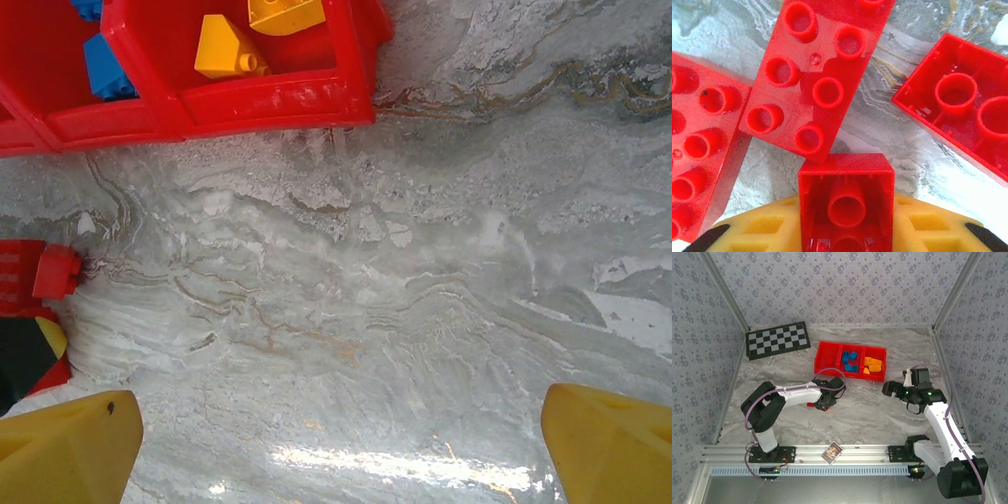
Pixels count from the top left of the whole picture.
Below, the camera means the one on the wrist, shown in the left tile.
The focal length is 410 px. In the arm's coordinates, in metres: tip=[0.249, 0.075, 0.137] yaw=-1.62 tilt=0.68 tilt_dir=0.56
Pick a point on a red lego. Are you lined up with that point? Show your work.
Red lego: pixel (42, 275)
Spot straight below the gripper: (445, 343)
Offset right in the picture ≈ -0.285 m
Offset up in the picture ≈ 0.042 m
Picture right, in the arm's axes = (cos(yaw), sin(yaw)) = (cos(-1.62), sin(-1.62)) = (-0.049, -0.999)
Picture up, in the arm's axes = (-sin(yaw), cos(yaw)) = (0.999, -0.049)
Move = offset right * picture right + offset up * picture up = -0.285 * (-0.049, -0.999) + 0.042 * (0.999, -0.049) = (0.056, 0.283) m
Target = tip + move = (0.249, 0.075) + (0.056, 0.283) = (0.305, 0.358) m
Length of the move = sqrt(0.056^2 + 0.283^2) = 0.288 m
Lined up (within 0.02 m)? 0.288 >= 0.02, so no
